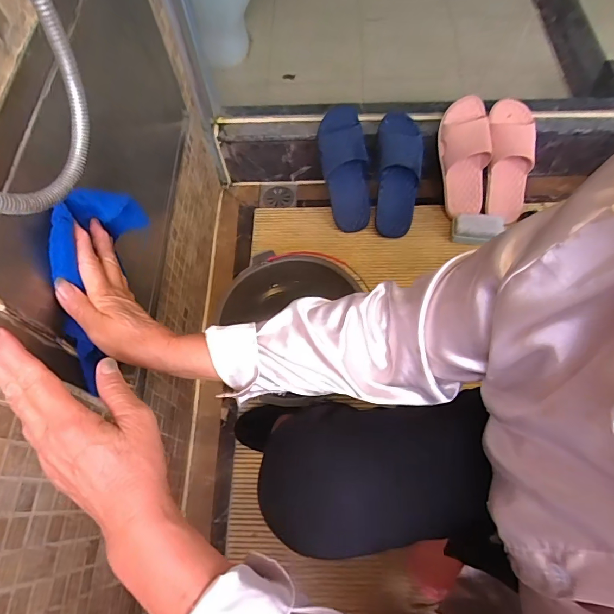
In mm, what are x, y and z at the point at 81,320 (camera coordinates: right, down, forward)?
(-217, 12, 388)

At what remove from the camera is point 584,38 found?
147.0 cm

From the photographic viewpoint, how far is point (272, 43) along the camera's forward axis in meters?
1.478

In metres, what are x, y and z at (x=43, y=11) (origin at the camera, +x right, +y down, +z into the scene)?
(-0.183, -0.205, 0.281)

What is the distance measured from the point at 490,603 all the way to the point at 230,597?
29.6cm

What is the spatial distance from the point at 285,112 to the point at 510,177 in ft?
1.906

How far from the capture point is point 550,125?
97.9cm

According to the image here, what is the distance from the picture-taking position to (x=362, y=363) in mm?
391

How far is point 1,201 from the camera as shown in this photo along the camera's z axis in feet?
0.860

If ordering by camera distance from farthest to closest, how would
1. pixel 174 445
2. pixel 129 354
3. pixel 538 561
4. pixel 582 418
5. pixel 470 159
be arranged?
pixel 470 159 > pixel 174 445 > pixel 129 354 > pixel 538 561 > pixel 582 418

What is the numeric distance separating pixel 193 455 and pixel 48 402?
1.914 feet

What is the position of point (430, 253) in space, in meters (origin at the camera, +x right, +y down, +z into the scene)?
(0.307, -0.134, 1.018)

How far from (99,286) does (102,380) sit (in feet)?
0.393

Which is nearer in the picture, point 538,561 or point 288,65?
point 538,561

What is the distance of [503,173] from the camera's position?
3.206 feet

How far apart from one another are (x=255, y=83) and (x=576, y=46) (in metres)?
1.111

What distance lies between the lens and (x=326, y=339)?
38.8cm

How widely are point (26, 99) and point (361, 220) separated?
799 millimetres

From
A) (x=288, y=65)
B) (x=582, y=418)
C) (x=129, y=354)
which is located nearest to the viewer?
(x=582, y=418)

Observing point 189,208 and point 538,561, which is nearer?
point 538,561

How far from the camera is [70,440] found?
0.276m

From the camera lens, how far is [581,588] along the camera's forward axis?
21.2 cm

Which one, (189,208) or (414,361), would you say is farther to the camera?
(189,208)
